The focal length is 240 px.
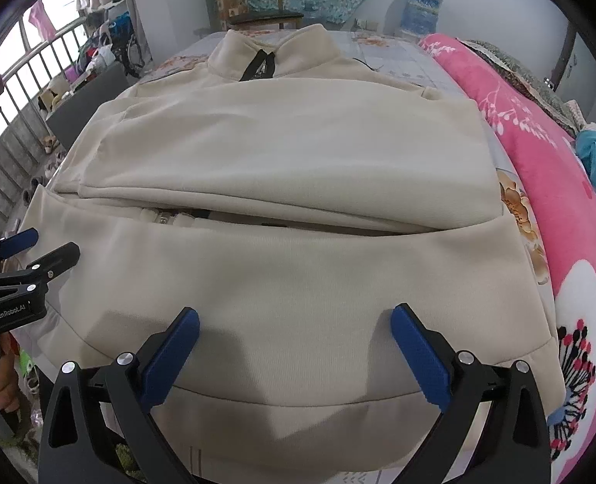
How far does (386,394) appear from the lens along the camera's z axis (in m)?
0.092

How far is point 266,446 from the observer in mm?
80

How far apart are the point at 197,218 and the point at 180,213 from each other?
1.3 centimetres

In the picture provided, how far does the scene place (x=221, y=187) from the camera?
13.1 centimetres

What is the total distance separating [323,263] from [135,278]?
112 mm

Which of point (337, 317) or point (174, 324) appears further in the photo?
point (337, 317)

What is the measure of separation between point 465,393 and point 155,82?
0.434 m

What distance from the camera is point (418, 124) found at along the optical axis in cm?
16.5

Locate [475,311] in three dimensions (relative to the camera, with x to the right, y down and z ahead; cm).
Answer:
(10.5, 4.1, 10.6)

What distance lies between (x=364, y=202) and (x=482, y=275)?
8.9 centimetres

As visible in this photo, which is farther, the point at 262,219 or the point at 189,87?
the point at 189,87

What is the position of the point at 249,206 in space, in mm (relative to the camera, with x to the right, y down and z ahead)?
(-27, -20, 129)

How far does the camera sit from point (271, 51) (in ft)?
0.761

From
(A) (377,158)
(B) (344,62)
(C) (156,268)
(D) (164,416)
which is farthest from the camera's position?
(B) (344,62)

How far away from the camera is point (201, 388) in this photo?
3.67 inches

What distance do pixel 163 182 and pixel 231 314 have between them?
0.096 meters

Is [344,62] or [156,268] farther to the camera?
[344,62]

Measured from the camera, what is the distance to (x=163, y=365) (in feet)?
0.227

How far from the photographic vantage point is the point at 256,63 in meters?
0.234

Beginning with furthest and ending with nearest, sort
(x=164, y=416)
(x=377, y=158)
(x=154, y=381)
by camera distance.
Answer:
(x=377, y=158)
(x=164, y=416)
(x=154, y=381)

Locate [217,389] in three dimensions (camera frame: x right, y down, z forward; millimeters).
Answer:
(-39, 71, 94)

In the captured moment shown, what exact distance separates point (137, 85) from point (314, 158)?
32.5cm

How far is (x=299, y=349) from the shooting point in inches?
4.21
